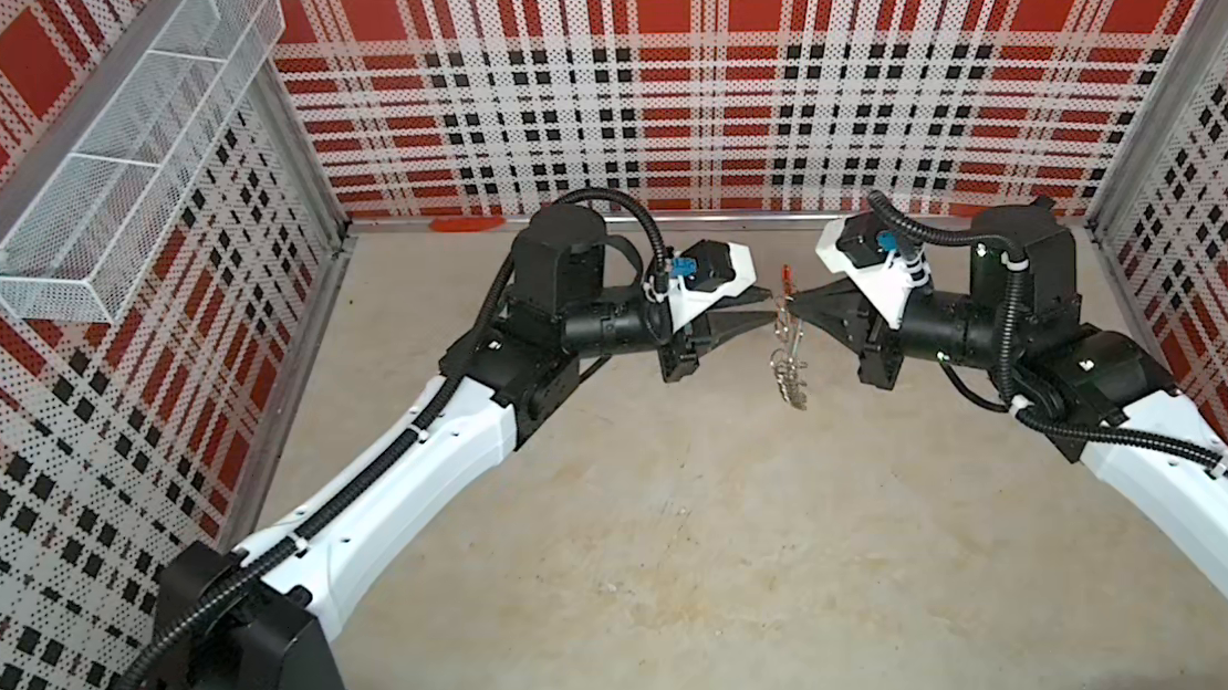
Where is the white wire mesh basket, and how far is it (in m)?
(92, 234), 0.710 m
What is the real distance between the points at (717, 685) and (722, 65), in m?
0.76
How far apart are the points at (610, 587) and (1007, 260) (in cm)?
56.7
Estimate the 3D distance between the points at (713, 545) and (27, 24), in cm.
82.7
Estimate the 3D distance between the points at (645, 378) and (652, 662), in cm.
33.5
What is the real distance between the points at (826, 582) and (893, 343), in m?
0.37
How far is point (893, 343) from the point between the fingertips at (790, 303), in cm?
10.5
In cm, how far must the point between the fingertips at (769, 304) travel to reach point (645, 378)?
12.5
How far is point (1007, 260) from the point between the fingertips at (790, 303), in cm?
20.9
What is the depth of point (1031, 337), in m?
0.56
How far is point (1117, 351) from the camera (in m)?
0.54
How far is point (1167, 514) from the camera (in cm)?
49.5
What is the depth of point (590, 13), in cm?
102.6
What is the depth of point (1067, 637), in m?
0.85
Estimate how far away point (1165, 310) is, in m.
1.14
